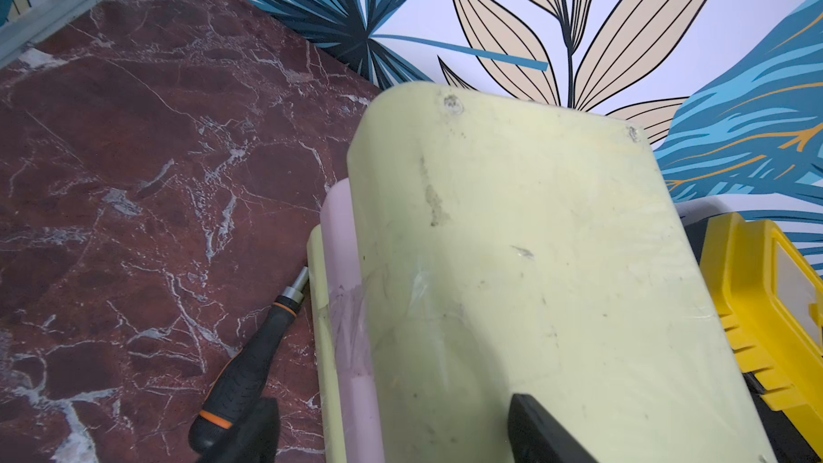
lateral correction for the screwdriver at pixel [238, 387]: Left.
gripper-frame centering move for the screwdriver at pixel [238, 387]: Left 0.120 metres, then down 0.116 metres.
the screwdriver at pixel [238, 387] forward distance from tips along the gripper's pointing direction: 0.099 metres.
